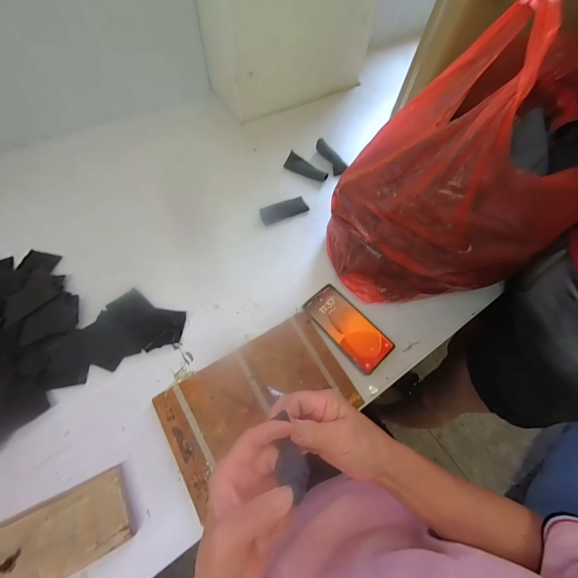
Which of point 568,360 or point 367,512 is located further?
point 568,360

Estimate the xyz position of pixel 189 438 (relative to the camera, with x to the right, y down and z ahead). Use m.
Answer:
(-0.143, 0.214, 0.383)

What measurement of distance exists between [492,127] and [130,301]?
1.779 ft

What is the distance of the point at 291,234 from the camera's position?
0.56m

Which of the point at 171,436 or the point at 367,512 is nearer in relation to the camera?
the point at 367,512

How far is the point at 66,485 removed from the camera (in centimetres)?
36.4

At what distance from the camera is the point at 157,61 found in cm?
71.4

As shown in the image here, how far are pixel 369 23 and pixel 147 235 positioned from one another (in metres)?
0.76

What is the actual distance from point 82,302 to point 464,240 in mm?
600

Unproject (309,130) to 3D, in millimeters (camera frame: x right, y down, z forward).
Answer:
(60, -475, 801)

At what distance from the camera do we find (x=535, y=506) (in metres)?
0.95

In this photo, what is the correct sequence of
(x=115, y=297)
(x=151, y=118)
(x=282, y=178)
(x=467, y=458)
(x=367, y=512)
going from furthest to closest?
(x=467, y=458)
(x=151, y=118)
(x=282, y=178)
(x=115, y=297)
(x=367, y=512)

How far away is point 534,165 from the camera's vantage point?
33.0 cm

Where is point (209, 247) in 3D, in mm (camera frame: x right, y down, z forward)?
(-164, -87, 554)

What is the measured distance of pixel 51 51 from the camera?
2.059 feet

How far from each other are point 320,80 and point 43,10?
66.4 centimetres

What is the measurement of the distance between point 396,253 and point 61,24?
35.92 inches

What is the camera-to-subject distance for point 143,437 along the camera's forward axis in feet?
1.28

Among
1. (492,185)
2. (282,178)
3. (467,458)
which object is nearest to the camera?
(492,185)

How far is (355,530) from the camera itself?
307 millimetres

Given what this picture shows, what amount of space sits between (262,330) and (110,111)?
74.3 centimetres

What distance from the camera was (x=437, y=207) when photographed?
302 millimetres

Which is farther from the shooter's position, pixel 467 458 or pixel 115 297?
pixel 467 458
